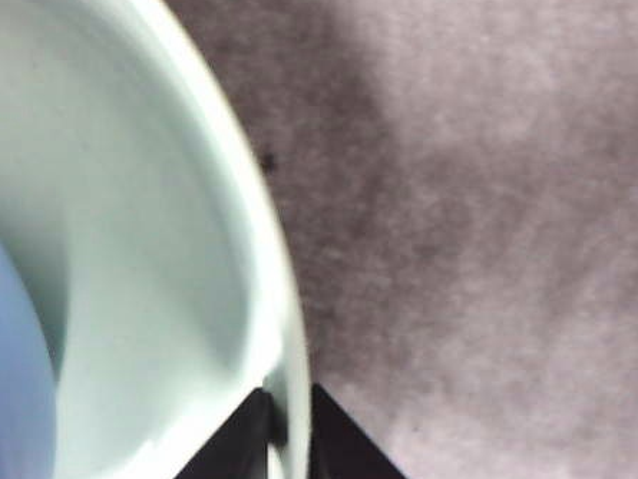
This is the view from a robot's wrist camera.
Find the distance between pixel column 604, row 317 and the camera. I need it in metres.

0.114

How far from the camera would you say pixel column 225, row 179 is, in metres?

0.112

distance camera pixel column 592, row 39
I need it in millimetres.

106

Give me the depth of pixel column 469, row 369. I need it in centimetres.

12.2

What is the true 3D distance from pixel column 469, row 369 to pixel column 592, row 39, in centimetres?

6.0

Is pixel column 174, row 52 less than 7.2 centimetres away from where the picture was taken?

No.

